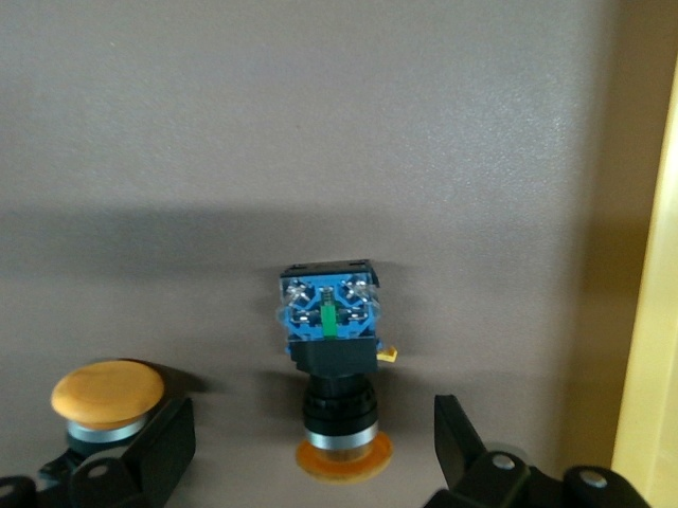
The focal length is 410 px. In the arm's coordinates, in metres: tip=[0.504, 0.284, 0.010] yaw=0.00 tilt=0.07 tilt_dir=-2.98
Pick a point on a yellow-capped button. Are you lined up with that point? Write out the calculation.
Yellow-capped button: at (331, 355)
Where the gripper would land: (314, 404)
Offset right in the image ≈ 0.008 m
Offset up in the image ≈ 0.026 m
Image right, in the arm's axes = (cos(yaw), sin(yaw)) = (cos(0.00), sin(0.00)) = (1.000, 0.000)
Image up, in the arm's axes = (-sin(yaw), cos(yaw)) = (0.000, 1.000)
Move = offset right · image right + offset up · image up = 0.008 · (1.000, 0.000) + 0.026 · (0.000, 1.000) = (0.008, 0.026) m
New position = tip + move = (0.504, 0.284) + (0.008, 0.026) = (0.512, 0.310) m
Length of the move = √(0.008² + 0.026²) = 0.027 m
Lined up (within 0.02 m)? 0.027 ≥ 0.02, so no
